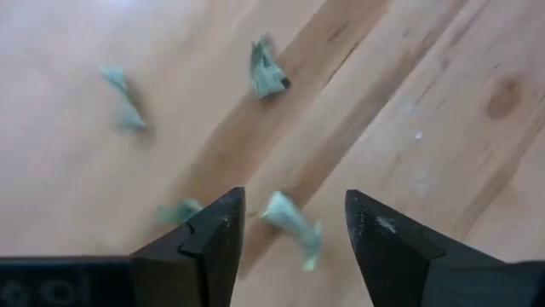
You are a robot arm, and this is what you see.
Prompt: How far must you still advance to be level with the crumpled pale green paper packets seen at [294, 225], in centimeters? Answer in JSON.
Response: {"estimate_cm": 7}

